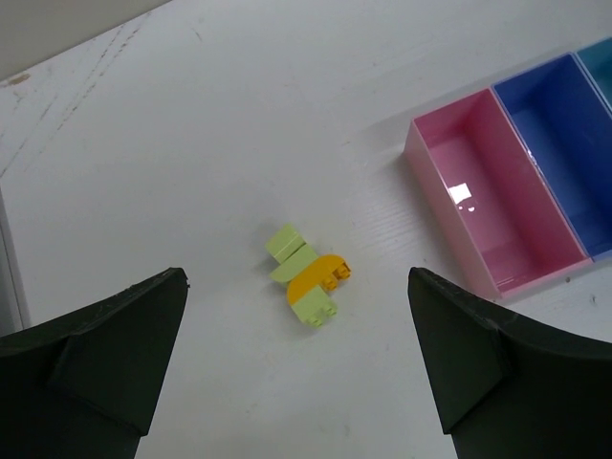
Looking at the spot at x=479, y=79 and the spot at x=453, y=429, what sits nearer the lens is the spot at x=453, y=429.
Going straight from the spot at x=119, y=172 to the spot at x=315, y=204 covers 23 cm.
The picture puts the spot at x=119, y=172 at a depth of 43 cm.
Seen from the camera, the spot at x=315, y=204 lies at a depth of 39 cm.
The vector from the spot at x=453, y=429 to the spot at x=245, y=213 has a length of 33 cm.
Of the two, the spot at x=94, y=374 and the spot at x=371, y=69, the one nearest the camera is the spot at x=94, y=374.
Relative to the camera, the spot at x=245, y=213 sits at a depth of 40 cm.
